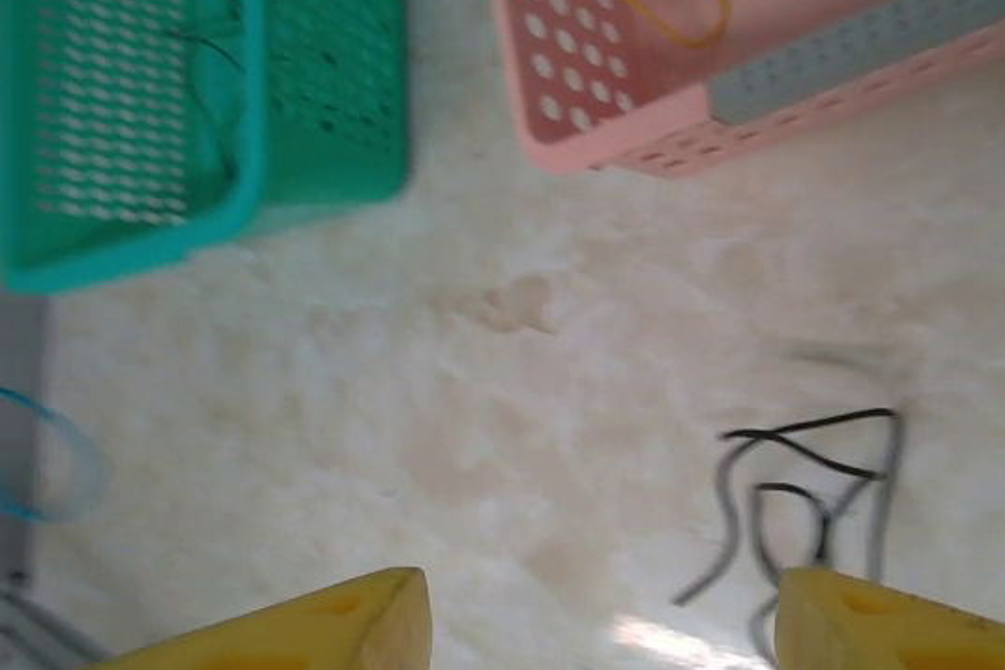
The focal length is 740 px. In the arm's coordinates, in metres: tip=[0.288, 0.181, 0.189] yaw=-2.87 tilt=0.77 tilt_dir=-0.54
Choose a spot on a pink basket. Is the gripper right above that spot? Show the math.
Pink basket: pixel (667, 103)
Going straight down, the gripper lands at: (903, 465)
Offset right in the image ≈ -0.039 m
Offset up in the image ≈ 0.104 m
Image right, in the arm's axes = (cos(yaw), sin(yaw)) = (cos(-2.87), sin(-2.87)) = (-0.963, -0.268)
Image up, in the arm's axes = (-sin(yaw), cos(yaw)) = (0.268, -0.963)
Move = offset right × image right + offset up × image up = -0.039 × (-0.963, -0.268) + 0.104 × (0.268, -0.963) = (0.065, -0.090) m
New position = tip + move = (0.288, 0.181) + (0.065, -0.090) = (0.353, 0.091) m
Length of the move = √(0.065² + (-0.090)²) = 0.111 m
Lined up (within 0.02 m)? 0.111 ≥ 0.02, so no
